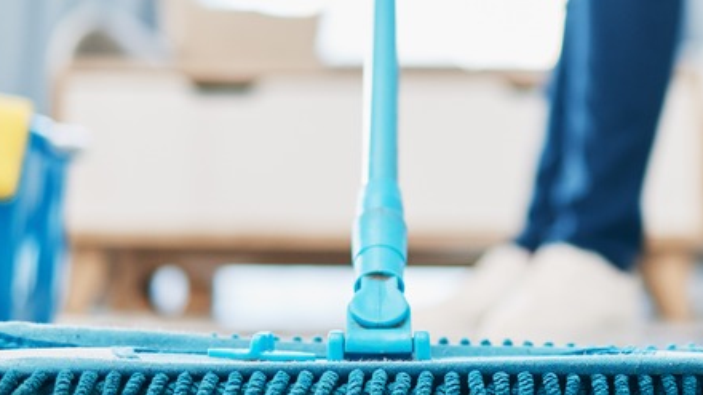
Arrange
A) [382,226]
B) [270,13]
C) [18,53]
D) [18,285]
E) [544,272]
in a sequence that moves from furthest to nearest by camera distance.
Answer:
[18,53], [270,13], [18,285], [544,272], [382,226]

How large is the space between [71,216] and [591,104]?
1.60 meters

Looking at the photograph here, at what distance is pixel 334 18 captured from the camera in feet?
13.1

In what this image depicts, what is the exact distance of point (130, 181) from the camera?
2.37m

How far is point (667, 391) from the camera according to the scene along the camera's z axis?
483mm

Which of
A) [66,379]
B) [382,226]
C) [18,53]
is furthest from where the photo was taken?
[18,53]

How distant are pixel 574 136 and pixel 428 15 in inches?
115

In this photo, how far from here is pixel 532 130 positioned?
236 cm

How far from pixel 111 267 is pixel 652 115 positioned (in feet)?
5.81

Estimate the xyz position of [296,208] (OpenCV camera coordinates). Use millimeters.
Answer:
(-115, 23, 2372)

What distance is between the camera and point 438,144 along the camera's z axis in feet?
7.83

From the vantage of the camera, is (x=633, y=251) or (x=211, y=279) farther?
(x=211, y=279)

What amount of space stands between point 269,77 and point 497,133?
497 millimetres

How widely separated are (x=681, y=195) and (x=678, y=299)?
22cm

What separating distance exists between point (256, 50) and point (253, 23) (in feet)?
0.26

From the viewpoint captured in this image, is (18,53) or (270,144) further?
(18,53)

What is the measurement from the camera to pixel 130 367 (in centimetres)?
48

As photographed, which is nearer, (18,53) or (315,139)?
(315,139)

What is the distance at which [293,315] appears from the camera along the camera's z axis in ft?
8.60

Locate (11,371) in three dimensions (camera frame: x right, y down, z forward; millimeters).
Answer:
(-144, 74, 485)

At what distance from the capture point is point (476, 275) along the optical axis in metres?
1.05

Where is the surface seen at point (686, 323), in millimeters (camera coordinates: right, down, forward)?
(572, 216, 1929)

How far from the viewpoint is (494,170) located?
93.1 inches
